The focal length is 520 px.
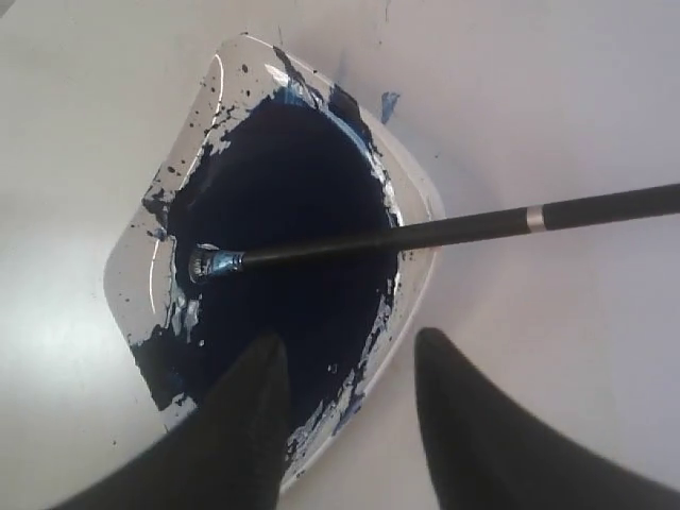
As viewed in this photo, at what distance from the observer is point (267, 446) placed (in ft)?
0.314

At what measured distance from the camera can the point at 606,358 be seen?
0.203 meters

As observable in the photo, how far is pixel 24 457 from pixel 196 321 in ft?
1.021

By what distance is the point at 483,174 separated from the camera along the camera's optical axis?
0.806 ft

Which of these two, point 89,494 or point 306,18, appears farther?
point 306,18

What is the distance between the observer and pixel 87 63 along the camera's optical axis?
1.833 feet

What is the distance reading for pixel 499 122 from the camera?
24.5 centimetres

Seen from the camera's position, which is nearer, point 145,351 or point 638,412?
point 638,412

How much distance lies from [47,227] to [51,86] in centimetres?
17.6

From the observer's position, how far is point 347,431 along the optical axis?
278mm

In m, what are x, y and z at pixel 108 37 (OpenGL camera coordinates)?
(-0.233, 0.197, -0.535)

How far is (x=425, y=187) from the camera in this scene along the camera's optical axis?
0.249m

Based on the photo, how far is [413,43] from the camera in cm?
28.4

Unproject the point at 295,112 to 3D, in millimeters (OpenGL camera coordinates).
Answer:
(-26, 72, -316)

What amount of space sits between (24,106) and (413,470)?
25.90 inches

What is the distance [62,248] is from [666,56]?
1.732 feet

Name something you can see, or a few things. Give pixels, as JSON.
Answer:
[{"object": "silver band", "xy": [533, 219]}]

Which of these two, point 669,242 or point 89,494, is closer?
point 89,494
